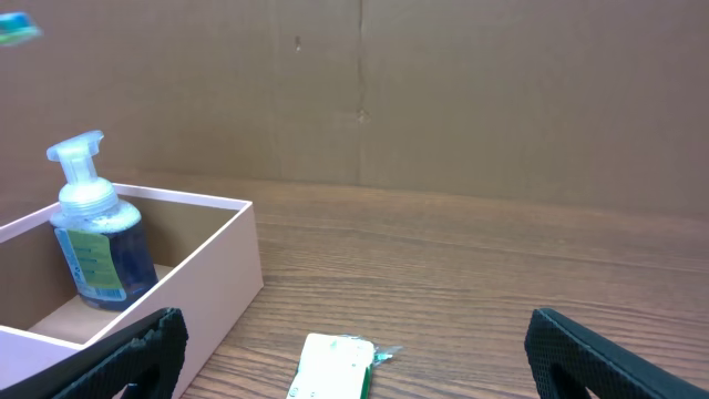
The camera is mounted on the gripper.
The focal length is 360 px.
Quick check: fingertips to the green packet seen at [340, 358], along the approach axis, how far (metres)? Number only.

0.131

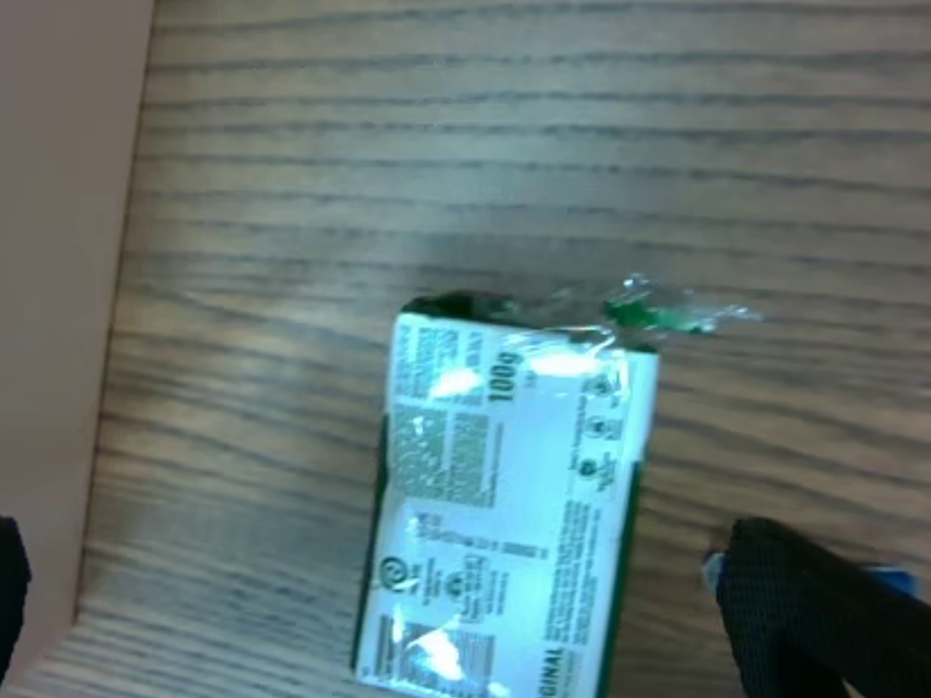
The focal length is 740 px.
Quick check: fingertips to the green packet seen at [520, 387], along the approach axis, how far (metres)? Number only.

0.063

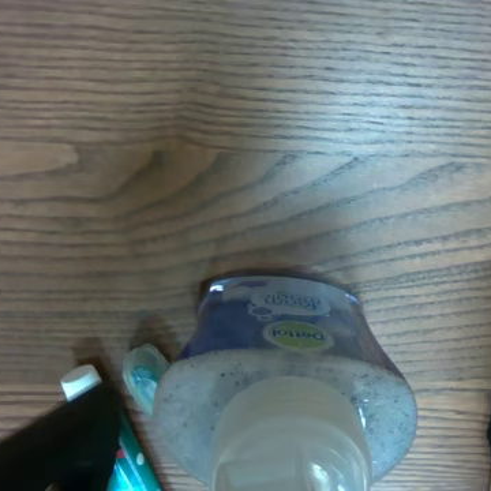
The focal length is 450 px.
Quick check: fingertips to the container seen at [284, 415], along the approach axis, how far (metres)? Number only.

0.011

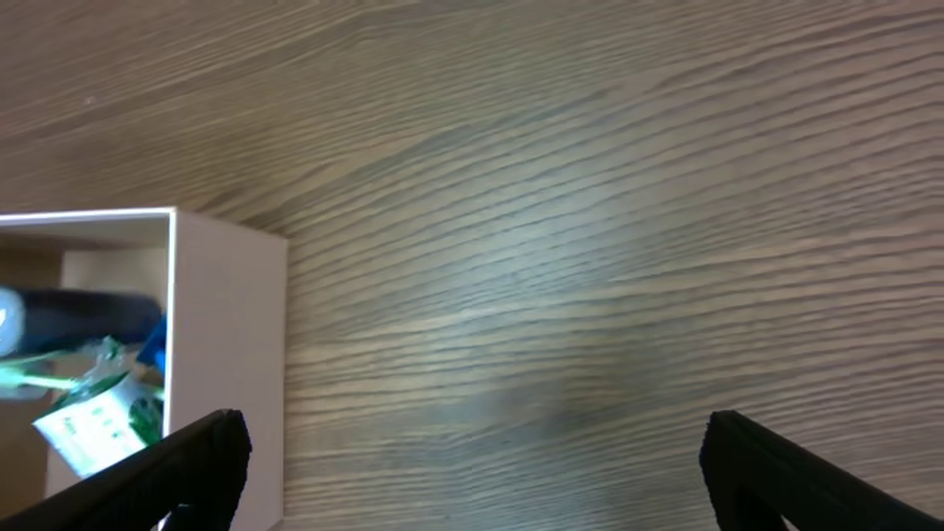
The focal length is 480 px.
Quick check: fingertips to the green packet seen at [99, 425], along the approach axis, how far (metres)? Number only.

0.141

